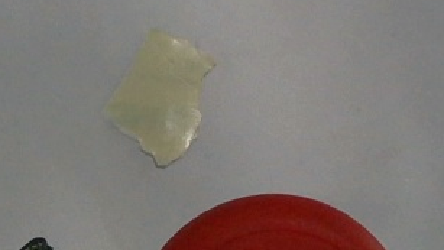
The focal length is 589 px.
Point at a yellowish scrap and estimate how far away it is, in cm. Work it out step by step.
Position in the image: (161, 97)
Opposite edges: (137, 143), (194, 47)
Apparent span = sqrt((194 - 137)^2 + (143 - 47)^2) = 112 px
Real span ≈ 2.9 cm
Distance = focal length * real span / apparent span = 589 * 2.9 / 112 = 15.3 cm
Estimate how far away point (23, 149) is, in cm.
14.4
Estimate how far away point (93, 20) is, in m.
0.154
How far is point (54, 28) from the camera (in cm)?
15.3
